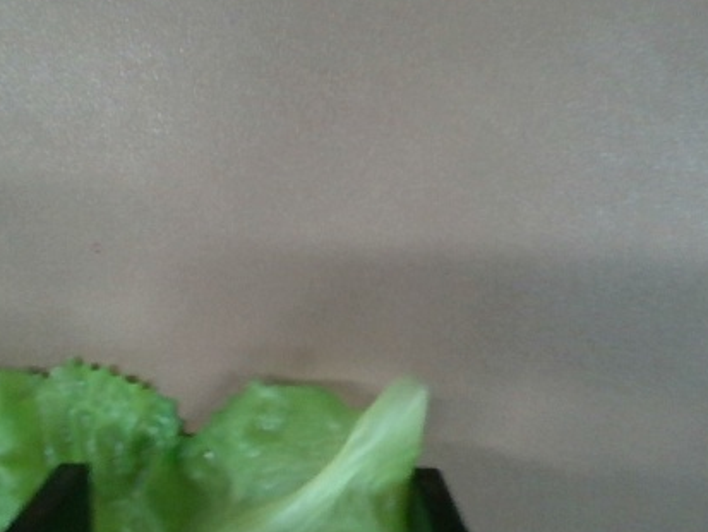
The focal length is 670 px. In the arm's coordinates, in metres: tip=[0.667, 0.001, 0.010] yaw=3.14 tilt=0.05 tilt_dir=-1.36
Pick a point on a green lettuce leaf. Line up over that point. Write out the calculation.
Green lettuce leaf: pixel (234, 524)
Spot straight below the gripper: (254, 493)
Gap right in the image ≈ -0.004 m
Gap up in the image ≈ 0.001 m
Image right, in the arm's axes = (cos(yaw), sin(yaw)) = (cos(3.14), sin(3.14)) = (-1.000, 0.002)
Image up, in the arm's axes = (-sin(yaw), cos(yaw)) = (-0.002, -1.000)
Move = gap right × image right + gap up × image up = -0.004 × (-1.000, 0.002) + 0.001 × (-0.002, -1.000) = (0.004, -0.001) m
Target = tip + move = (0.667, 0.001) + (0.004, -0.001) = (0.671, 0.000) m
Length of the move = √(0.004² + (-0.001)²) = 0.004 m
Lined up already (within 0.02 m)? 0.004 < 0.02, so yes
